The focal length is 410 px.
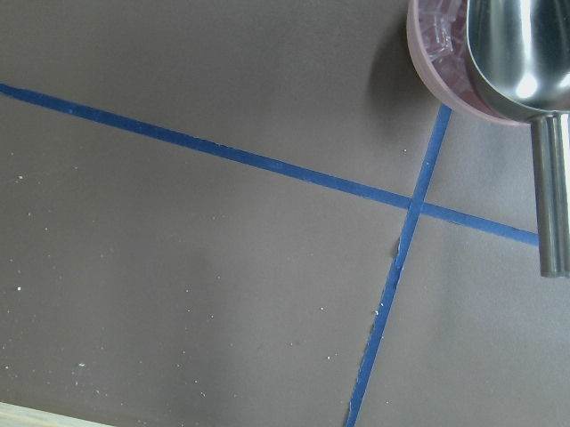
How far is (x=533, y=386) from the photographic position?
0.358 m

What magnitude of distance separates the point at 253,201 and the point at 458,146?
0.571 feet

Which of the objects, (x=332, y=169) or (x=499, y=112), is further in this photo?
(x=332, y=169)

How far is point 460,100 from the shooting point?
10.49 inches

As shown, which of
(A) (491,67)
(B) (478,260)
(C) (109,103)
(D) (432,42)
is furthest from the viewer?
(B) (478,260)

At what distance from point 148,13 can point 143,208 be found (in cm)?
15.2

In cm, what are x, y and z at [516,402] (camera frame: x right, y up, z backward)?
(20.1, -16.7, -35.9)

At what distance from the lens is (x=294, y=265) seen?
341 mm

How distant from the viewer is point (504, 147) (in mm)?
340

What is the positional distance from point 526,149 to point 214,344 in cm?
30.6

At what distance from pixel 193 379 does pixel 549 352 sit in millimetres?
307

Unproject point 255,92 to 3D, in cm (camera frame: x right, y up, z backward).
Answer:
(-2.5, 9.5, -32.8)

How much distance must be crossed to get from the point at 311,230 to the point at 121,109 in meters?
0.179

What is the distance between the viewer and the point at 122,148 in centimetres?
32.7

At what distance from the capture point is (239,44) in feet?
1.064

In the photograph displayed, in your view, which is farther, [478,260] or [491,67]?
[478,260]

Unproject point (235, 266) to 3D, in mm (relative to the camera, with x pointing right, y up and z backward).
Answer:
(-42, -45, -339)

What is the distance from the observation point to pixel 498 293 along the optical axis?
35.0 cm

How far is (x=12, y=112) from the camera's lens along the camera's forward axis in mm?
321

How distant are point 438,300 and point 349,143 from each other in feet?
0.499

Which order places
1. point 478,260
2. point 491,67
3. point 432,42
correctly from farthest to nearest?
point 478,260, point 432,42, point 491,67

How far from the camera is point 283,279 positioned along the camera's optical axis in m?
0.341

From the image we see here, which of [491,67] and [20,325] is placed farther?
[20,325]
